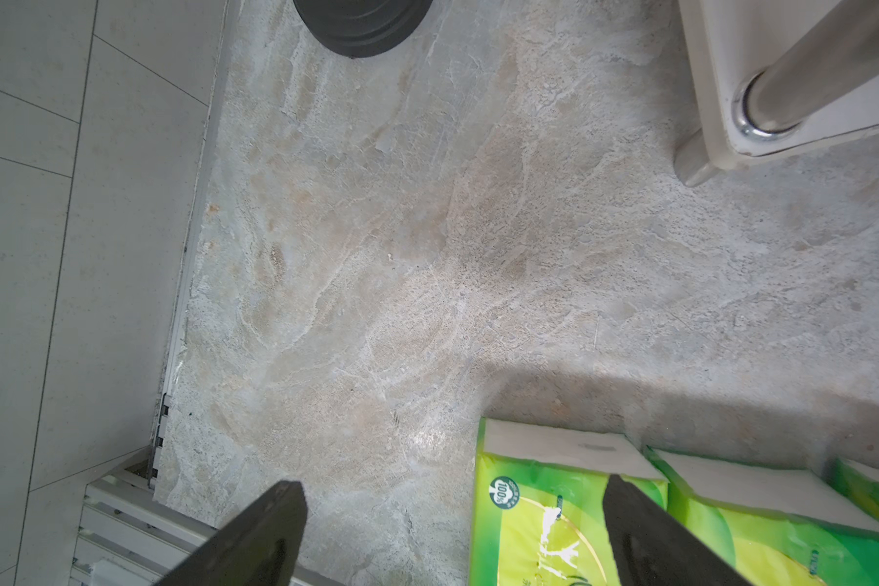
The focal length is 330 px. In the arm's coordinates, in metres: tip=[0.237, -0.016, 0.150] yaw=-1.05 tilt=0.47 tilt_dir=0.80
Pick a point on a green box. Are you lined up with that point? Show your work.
Green box: pixel (542, 469)
Spot straight below the gripper: (485, 375)
Gap right in the picture ~ 0.033 m
Gap up in the picture ~ -0.031 m
Picture right, in the arm's axes = (cos(yaw), sin(yaw)) = (cos(-1.05), sin(-1.05)) = (0.498, -0.867)
Picture up, in the arm's axes = (-sin(yaw), cos(yaw)) = (0.867, 0.498)
Move = gap right * picture right + gap up * picture up = 0.033 * (0.498, -0.867) + (-0.031) * (0.867, 0.498) = (-0.010, -0.044) m
Goal = tip + move = (0.237, -0.016) + (-0.010, -0.044) = (0.227, -0.060) m
Length of the move = sqrt((-0.010)**2 + (-0.044)**2) = 0.045 m
Lined up (within 0.02 m)? 0.045 >= 0.02, so no
